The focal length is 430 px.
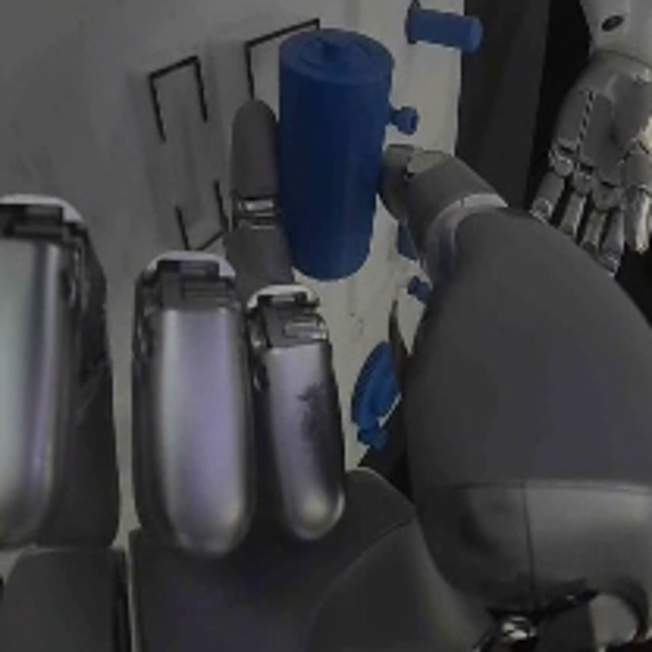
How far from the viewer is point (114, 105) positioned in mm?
116

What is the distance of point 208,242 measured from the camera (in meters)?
0.154

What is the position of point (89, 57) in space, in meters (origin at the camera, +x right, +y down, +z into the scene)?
(-0.073, -0.062, 0.104)

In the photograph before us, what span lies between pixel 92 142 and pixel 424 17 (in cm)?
18.9

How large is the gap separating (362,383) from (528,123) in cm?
47.3

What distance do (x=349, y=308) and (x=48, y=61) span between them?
0.699 ft

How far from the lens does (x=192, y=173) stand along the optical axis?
0.455ft

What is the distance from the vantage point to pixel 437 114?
0.291 metres

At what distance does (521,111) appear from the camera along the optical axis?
1.713 ft

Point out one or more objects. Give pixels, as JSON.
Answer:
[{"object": "cylinder", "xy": [330, 145]}]

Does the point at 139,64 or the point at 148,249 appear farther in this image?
the point at 148,249

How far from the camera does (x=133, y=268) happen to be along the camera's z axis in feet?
0.470

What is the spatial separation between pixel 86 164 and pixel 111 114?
1.5 cm

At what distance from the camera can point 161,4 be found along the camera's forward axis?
115mm

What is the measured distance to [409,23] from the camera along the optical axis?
0.216 metres

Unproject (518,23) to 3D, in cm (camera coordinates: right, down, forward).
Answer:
(23.5, -28.7, 41.6)
